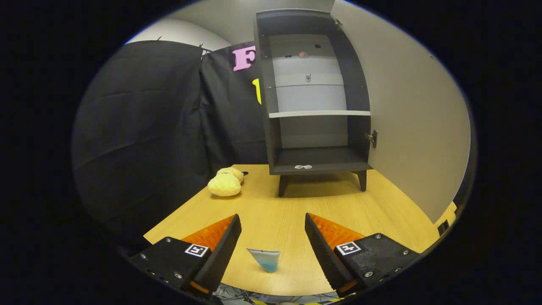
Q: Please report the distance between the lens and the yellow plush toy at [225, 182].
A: 6.1 in
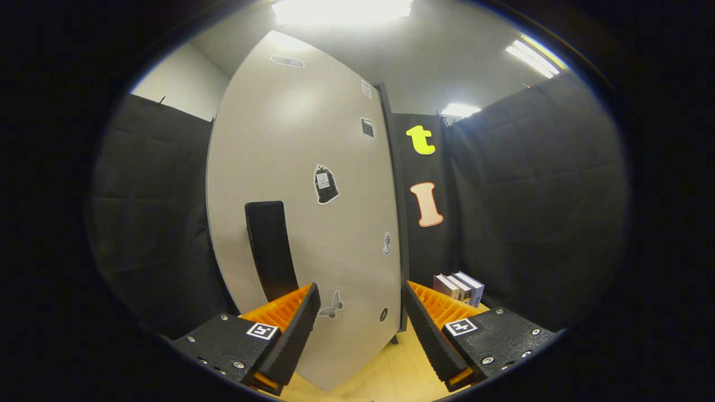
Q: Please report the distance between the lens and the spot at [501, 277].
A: 33.0 in
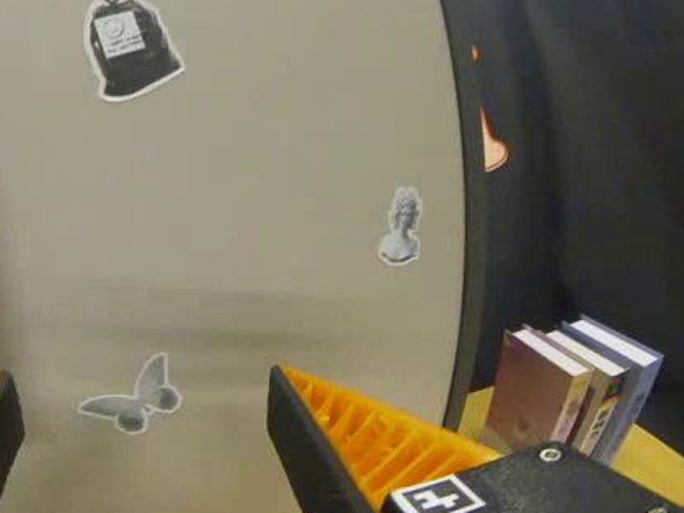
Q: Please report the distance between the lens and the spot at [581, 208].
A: 50.0 in
